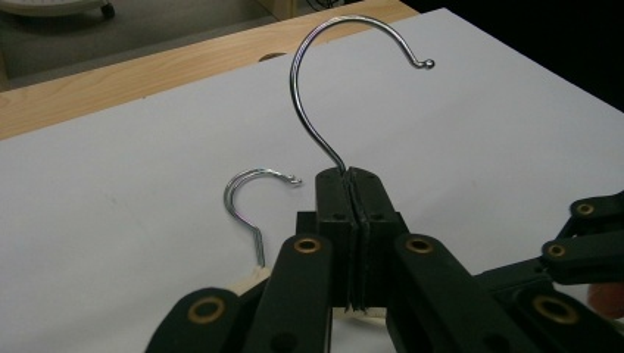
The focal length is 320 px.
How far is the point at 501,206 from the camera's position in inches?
9.37

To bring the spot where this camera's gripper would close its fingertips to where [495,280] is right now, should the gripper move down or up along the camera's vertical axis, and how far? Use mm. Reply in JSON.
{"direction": "down", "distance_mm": 28}

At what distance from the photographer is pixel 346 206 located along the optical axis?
0.09 m

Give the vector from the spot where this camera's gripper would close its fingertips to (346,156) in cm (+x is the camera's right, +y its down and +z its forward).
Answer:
(1.8, -2.4, 14.3)

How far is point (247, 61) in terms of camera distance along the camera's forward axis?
0.36 meters

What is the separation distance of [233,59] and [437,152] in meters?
0.24

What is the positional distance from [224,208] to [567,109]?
1.117 ft

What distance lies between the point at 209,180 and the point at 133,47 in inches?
55.64

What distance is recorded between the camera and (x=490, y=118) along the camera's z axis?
299 mm

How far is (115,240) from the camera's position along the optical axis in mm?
199

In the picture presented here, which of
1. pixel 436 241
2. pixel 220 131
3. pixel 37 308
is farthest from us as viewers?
pixel 220 131

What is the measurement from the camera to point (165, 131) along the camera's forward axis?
257 mm

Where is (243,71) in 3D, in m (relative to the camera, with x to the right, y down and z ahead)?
(-0.068, -0.104, 0.313)

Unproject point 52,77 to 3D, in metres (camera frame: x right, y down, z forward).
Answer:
(-0.977, -0.374, 1.189)

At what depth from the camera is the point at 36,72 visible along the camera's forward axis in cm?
119.8

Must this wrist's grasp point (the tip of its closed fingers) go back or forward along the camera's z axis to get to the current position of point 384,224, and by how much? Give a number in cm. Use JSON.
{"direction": "back", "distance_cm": 3.4}

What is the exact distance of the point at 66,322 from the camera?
0.17 metres

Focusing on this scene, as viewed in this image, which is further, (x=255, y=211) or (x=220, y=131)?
(x=220, y=131)

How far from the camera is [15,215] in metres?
0.20

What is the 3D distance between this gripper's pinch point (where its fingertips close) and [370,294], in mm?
39

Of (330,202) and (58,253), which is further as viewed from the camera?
(58,253)

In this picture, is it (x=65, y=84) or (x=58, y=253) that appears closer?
(x=58, y=253)

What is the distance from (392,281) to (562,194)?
9.71 inches

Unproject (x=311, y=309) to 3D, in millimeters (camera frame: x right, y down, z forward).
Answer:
(0, 23, 55)

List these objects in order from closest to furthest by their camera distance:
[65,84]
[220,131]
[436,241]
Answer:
[436,241] < [220,131] < [65,84]

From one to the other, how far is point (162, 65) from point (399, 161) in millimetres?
269

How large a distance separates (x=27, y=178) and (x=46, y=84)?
5.60 inches
